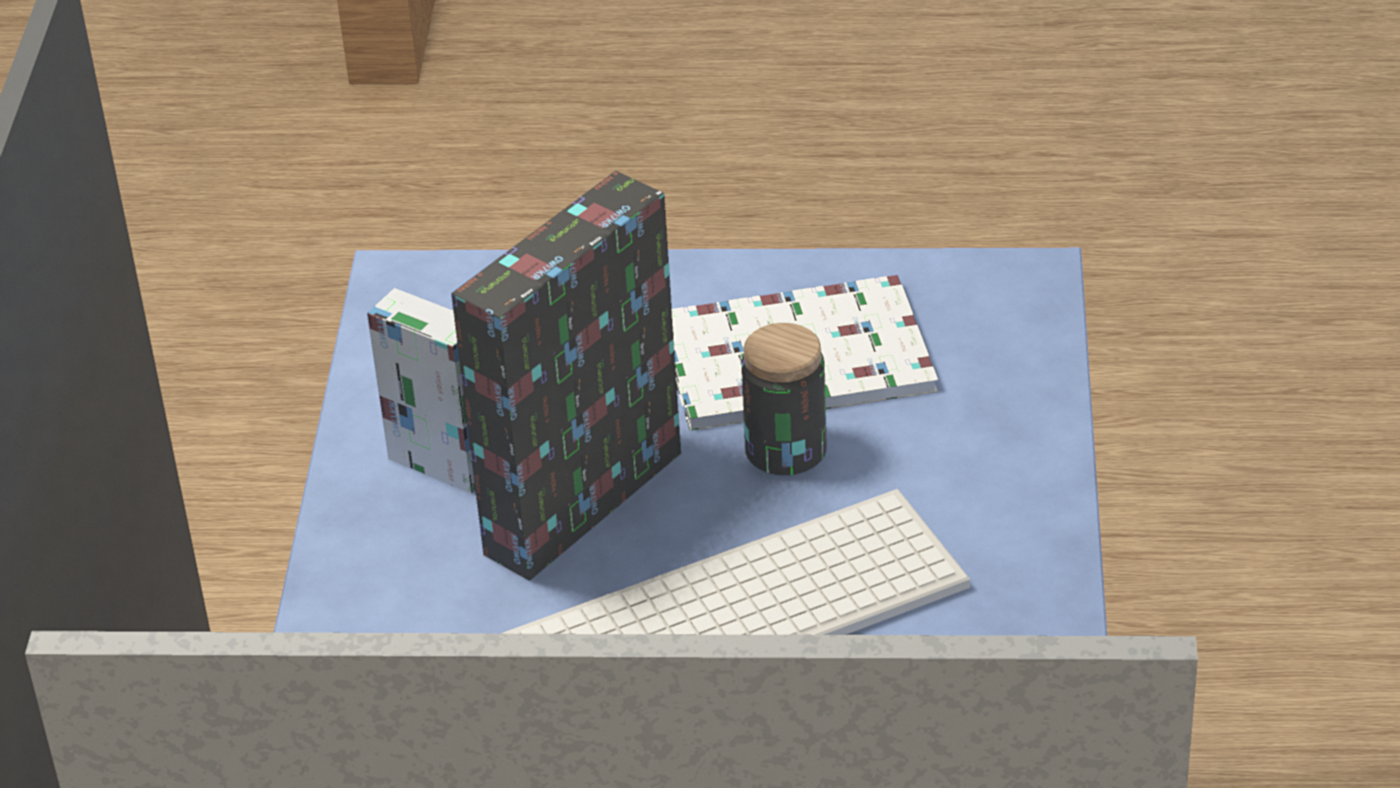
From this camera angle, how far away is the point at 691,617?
104.52 inches

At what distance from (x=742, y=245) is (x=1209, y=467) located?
2.583 ft

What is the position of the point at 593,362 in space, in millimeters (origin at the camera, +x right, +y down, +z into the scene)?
(-90, -27, 2662)

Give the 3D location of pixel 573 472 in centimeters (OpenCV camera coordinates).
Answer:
(-10.9, 6.8, 270.6)

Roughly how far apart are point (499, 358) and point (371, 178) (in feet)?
7.01

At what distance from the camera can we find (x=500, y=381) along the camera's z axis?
2.58 metres

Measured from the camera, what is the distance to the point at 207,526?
4092 millimetres

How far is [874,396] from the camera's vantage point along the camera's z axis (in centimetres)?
287.8

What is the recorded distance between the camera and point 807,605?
8.724 ft

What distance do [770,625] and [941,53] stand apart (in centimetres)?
232.3

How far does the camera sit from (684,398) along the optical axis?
287.2 centimetres

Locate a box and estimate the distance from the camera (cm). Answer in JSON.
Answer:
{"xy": [569, 372], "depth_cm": 263.9}

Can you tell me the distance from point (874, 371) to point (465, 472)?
0.39 metres

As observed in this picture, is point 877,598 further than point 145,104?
No

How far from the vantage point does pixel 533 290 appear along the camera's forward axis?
8.371 feet

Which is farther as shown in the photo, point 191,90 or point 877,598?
point 191,90

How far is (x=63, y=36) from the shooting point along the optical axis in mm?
2864

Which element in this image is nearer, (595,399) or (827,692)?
(827,692)
